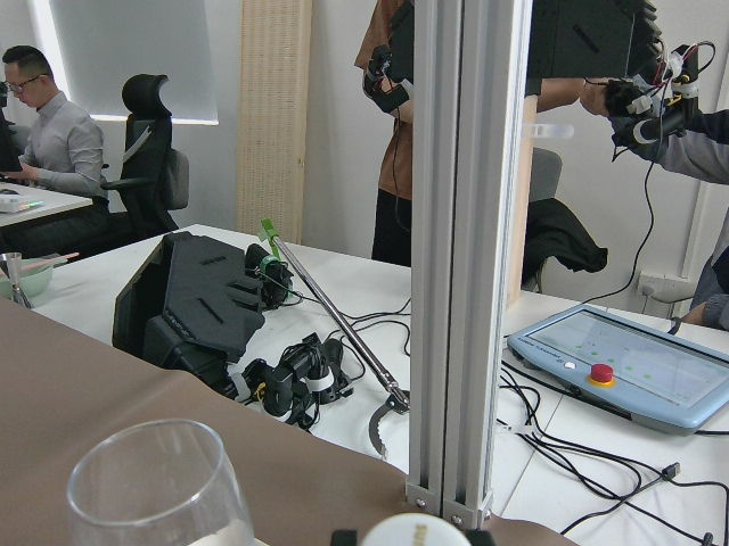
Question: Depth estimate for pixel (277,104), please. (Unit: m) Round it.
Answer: 2.53 m

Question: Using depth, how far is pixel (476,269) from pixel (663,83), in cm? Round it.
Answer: 68 cm

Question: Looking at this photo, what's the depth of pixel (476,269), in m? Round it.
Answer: 0.35 m

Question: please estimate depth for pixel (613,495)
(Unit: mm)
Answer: 585 mm

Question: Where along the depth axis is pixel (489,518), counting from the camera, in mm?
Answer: 425 mm

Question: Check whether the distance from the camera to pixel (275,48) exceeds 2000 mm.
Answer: yes

